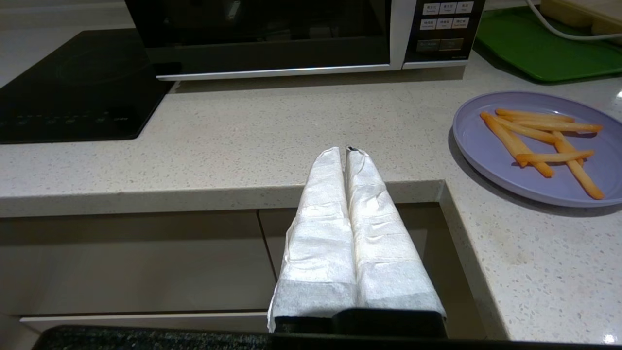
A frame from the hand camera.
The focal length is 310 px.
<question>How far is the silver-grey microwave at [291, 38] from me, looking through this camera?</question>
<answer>Approximately 450 mm.</answer>
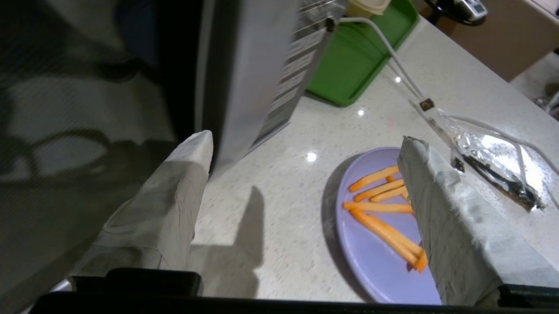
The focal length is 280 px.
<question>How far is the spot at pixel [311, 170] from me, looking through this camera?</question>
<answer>Approximately 296 mm.</answer>
